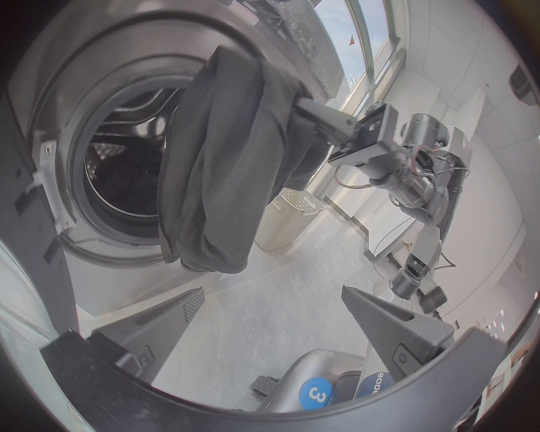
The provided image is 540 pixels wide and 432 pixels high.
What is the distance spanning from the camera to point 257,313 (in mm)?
556

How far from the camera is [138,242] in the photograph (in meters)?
0.225

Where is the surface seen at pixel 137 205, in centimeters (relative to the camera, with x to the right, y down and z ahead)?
(-30.8, -2.5, 26.9)

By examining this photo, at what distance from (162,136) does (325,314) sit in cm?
109.2

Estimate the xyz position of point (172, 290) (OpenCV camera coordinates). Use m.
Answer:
(-0.360, 0.276, 0.443)

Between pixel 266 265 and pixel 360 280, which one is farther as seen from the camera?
pixel 360 280

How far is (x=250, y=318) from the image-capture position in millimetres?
523

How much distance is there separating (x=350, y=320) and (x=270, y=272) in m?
0.633

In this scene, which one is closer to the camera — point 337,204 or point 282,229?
point 282,229

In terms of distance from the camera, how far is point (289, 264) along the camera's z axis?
0.892 metres

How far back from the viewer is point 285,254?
0.944 meters

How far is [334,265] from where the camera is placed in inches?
44.42

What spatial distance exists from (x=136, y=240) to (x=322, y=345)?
84.8 centimetres

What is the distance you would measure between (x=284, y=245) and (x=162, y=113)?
94.6cm

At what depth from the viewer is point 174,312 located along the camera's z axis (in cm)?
6.1

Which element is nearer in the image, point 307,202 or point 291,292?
point 291,292

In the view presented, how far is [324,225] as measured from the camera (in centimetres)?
168.1

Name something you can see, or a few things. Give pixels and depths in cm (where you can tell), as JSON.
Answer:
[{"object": "drum", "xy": [122, 168]}, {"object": "garment", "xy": [225, 158]}, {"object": "basket", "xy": [284, 216], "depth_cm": 73.4}]
